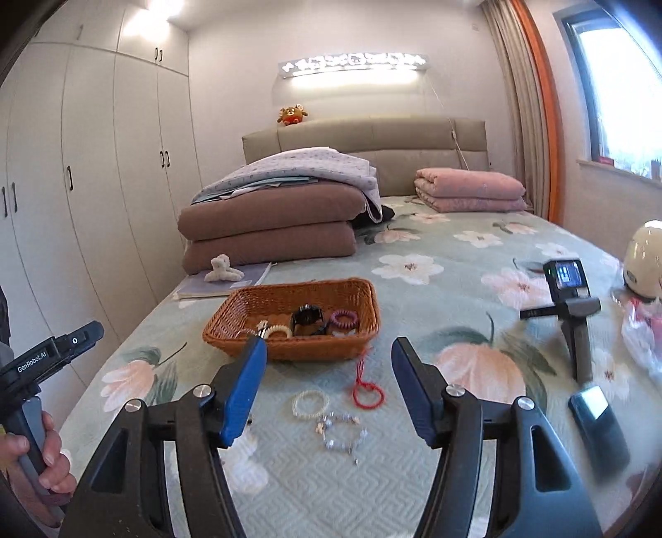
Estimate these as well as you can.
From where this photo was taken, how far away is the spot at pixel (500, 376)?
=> Depth: 295 mm.
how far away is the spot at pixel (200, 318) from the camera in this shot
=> Around 548 mm.
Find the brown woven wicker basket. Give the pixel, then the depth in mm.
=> (298, 327), 444 mm
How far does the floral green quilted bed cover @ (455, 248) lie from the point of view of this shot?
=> Depth: 755 mm.
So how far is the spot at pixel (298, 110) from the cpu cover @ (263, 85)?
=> I can't find the cpu cover in this picture.
